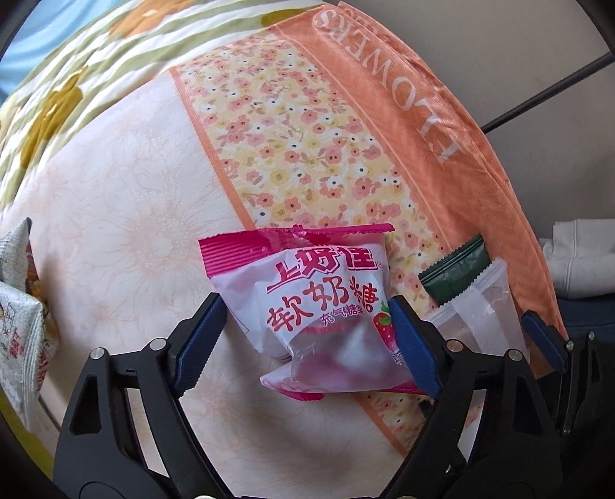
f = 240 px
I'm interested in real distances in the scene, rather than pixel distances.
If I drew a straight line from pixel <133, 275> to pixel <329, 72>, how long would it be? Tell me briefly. roughly 20.3 centimetres
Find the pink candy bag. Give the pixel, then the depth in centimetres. <318, 307>, 9.3 centimetres
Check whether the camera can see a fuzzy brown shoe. No.
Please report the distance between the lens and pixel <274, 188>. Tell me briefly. Roughly 13.4 centimetres from the viewpoint.
